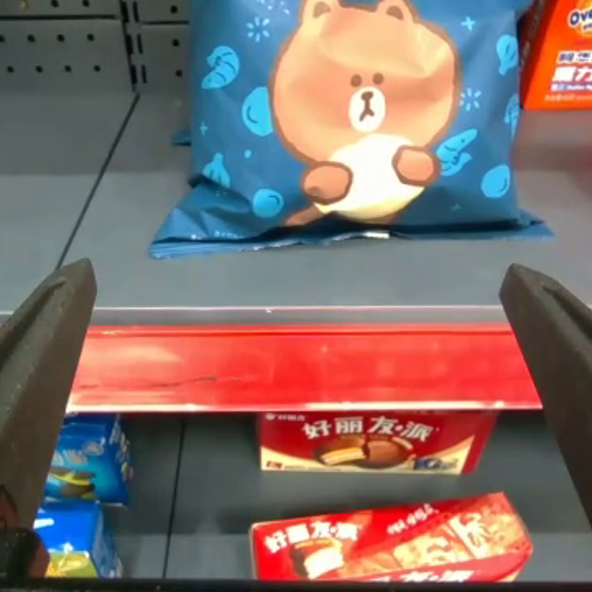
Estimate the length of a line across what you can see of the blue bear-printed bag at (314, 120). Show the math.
True span ≈ 15.3 cm
Opposite edges: (192, 128), (518, 108)
Span in the image = √((518 − 192)² + (128 − 108)²) = 327 px
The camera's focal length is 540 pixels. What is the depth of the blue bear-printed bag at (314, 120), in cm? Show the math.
Distance from the camera = focal length × true span / span in the image = 540 × 15.3 / 327 = 25.3 cm
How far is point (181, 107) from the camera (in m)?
0.427
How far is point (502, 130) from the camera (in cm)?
24.7
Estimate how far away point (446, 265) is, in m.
0.260
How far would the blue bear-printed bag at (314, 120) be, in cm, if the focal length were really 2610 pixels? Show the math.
Distance from the camera = focal length × true span / span in the image = 2610 × 15.3 / 327 = 122.1 cm
